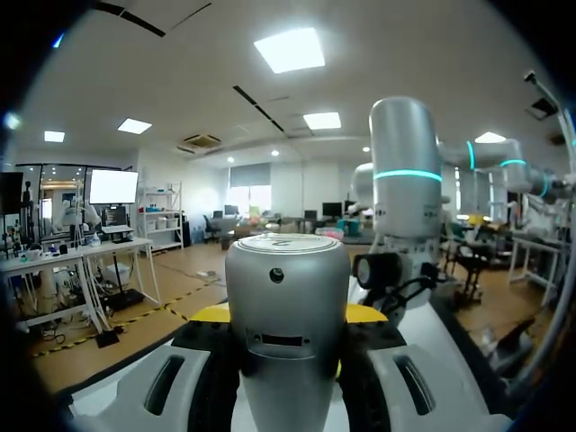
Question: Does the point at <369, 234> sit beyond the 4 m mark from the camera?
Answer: No

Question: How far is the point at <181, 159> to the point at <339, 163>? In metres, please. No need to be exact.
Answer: 4.49 m

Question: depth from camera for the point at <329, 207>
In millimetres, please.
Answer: 5043 mm

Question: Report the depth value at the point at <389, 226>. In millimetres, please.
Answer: 202 mm

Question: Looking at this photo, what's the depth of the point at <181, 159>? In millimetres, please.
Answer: 4510 mm

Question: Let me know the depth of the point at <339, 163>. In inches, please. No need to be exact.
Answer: 200 in

